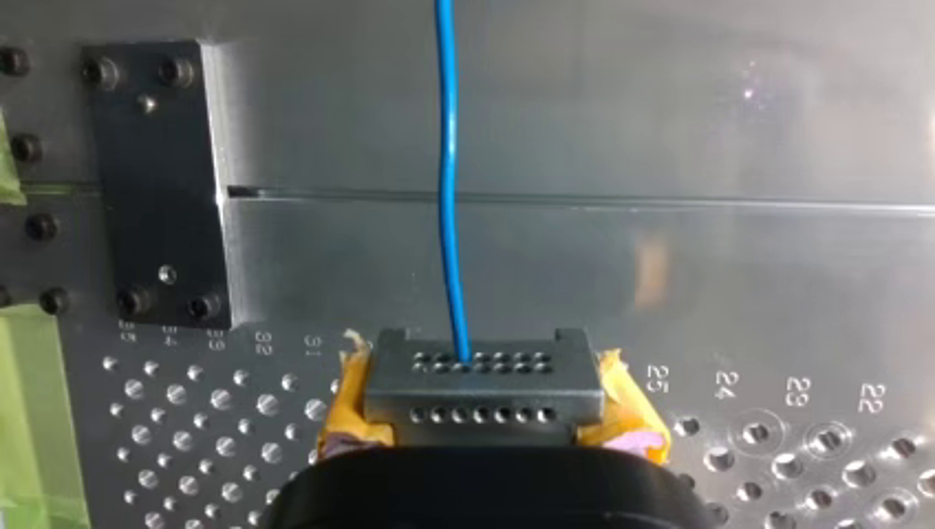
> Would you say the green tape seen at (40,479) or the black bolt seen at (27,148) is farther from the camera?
It's the green tape.
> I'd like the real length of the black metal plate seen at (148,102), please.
It comes to about 9.8 cm.
